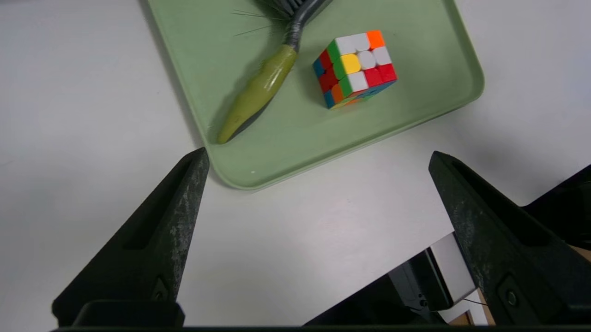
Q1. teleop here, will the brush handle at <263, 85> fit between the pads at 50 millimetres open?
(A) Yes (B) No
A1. A

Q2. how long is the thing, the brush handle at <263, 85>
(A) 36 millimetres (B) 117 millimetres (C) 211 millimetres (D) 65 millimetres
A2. B

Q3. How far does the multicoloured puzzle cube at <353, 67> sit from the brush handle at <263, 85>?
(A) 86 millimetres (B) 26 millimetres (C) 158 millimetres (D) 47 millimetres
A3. A

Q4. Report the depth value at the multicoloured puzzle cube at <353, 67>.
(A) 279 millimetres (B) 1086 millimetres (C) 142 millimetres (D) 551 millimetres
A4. A

